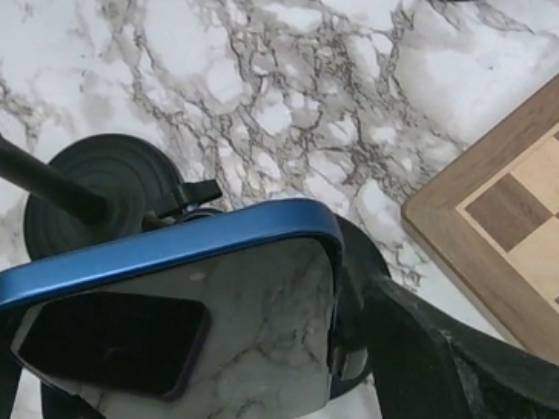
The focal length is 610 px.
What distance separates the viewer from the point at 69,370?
0.426 feet

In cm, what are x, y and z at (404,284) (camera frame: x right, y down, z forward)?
(6.9, 4.2, 34.5)

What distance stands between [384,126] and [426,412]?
282mm

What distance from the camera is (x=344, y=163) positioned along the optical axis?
0.370 metres

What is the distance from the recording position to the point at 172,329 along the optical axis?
0.128m

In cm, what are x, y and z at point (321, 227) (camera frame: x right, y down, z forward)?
(0.7, 0.3, 10.9)

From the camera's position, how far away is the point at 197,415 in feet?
0.610

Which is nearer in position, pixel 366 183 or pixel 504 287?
pixel 504 287

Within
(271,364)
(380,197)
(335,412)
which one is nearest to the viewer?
(271,364)

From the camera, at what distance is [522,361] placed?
3.71 inches

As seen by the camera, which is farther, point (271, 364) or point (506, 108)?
point (506, 108)

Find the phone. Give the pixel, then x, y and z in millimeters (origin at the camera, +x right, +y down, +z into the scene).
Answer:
[217,316], at (-13, 23, 128)

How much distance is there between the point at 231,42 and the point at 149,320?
12.48 inches

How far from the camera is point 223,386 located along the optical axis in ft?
0.556

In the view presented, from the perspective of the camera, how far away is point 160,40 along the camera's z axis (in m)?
0.418

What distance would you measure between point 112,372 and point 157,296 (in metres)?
0.035

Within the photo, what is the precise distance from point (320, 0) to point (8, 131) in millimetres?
239

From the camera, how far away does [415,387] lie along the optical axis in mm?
111
